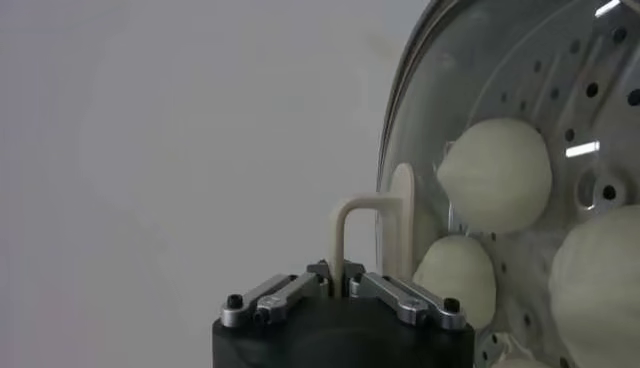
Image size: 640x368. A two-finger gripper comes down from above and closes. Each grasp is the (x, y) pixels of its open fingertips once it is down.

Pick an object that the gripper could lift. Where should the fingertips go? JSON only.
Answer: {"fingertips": [[486, 239], [494, 111]]}

